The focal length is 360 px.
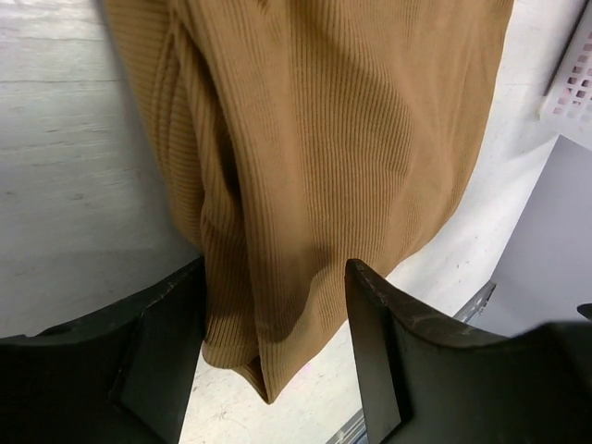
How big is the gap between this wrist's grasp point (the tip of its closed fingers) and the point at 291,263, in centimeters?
3.1

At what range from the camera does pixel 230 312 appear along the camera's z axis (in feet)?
0.405

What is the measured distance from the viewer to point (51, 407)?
57mm

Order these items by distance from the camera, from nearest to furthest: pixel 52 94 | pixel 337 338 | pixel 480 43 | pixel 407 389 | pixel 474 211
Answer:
pixel 407 389 → pixel 52 94 → pixel 480 43 → pixel 337 338 → pixel 474 211

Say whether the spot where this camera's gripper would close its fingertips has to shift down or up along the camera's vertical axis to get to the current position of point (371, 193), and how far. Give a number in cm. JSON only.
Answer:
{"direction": "up", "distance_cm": 2.9}

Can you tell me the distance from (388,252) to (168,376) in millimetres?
108

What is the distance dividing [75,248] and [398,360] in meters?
0.097

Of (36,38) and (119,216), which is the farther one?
(119,216)

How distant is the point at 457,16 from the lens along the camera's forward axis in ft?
0.513

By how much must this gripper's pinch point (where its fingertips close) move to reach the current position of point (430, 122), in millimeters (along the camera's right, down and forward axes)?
(68, -62, 10)

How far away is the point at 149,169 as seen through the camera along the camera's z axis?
0.380 feet

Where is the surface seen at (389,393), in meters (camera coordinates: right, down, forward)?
(0.022, 0.037, 0.080)

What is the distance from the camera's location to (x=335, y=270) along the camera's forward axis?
14.5cm

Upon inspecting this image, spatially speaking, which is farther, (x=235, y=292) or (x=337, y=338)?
(x=337, y=338)

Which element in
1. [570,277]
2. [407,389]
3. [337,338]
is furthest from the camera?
[570,277]

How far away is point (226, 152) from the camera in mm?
96

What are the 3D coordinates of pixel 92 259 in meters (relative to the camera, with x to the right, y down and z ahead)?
(-0.063, 0.011, 0.116)

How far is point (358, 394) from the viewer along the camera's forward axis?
0.416 m

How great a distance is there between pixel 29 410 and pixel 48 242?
63 millimetres

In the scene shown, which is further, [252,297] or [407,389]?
[252,297]

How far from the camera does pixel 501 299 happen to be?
31.00 inches

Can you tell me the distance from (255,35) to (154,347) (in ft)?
0.268

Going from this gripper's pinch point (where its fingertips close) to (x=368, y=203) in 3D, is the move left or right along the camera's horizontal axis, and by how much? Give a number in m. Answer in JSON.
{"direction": "right", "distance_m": 0.035}

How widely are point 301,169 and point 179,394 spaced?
3.15 inches

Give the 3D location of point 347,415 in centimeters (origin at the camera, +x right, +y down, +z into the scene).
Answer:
(6.8, 22.3, 42.4)

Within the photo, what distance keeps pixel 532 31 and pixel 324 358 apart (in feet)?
1.041

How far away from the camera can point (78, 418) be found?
0.208ft
